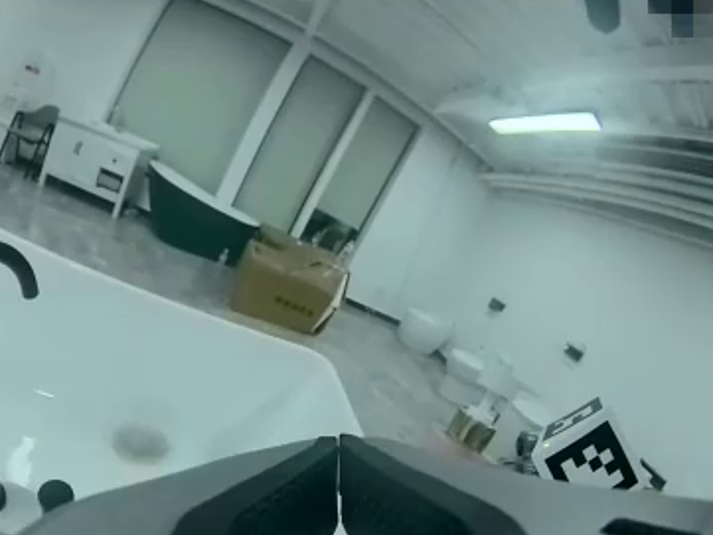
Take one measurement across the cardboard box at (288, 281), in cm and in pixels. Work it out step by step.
Physical span ≈ 88.1 cm
Endpoints: (239, 265), (342, 299)
Span in pixels = √((342 - 239)² + (299 - 265)²) = 108 px
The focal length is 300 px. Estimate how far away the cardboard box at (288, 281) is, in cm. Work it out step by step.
Depth = focal length × physical span / span in pixels = 300 × 88.1 / 108 = 244.7 cm
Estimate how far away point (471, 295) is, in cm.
389.9
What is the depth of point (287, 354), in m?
1.030
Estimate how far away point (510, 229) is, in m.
3.630
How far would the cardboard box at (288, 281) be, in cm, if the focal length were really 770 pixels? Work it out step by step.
Depth = focal length × physical span / span in pixels = 770 × 88.1 / 108 = 628.1 cm
